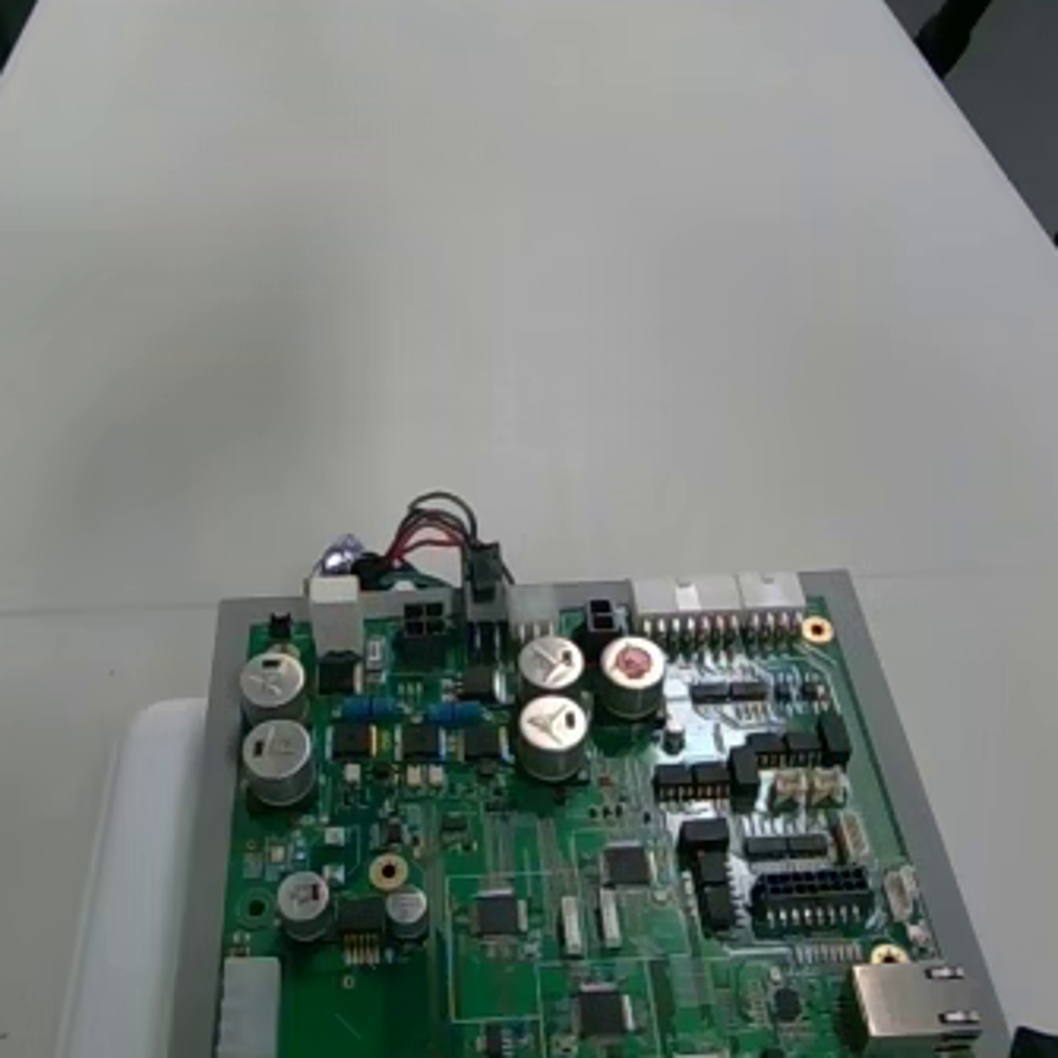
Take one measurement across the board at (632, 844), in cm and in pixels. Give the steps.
Physical span ≈ 17.2 cm
Edges: (228, 867), (899, 830)
Span in the image = √((899 − 228)² + (867 − 830)²) = 672 px
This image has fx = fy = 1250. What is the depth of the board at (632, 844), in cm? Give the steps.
Distance = focal length × physical span ÷ span in the image = 1250 × 17.2 ÷ 672 = 32.0 cm
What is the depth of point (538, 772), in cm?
32.7
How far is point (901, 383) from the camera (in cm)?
67.4
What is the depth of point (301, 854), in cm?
31.7
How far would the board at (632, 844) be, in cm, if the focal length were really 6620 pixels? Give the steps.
Distance = focal length × physical span ÷ span in the image = 6620 × 17.2 ÷ 672 = 169.4 cm
